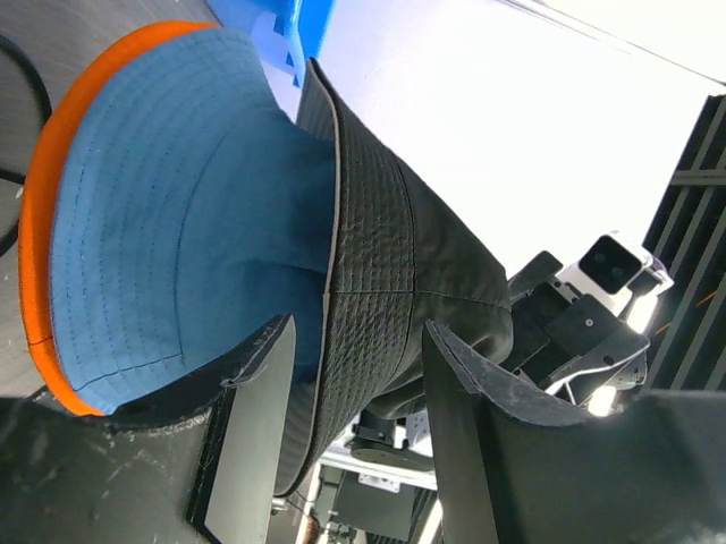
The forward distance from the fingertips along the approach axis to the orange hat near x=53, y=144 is 7 centimetres.
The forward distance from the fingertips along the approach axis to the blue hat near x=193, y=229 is 6 centimetres.
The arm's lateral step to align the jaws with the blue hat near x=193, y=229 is 8 centimetres left.
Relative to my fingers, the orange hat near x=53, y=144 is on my left.
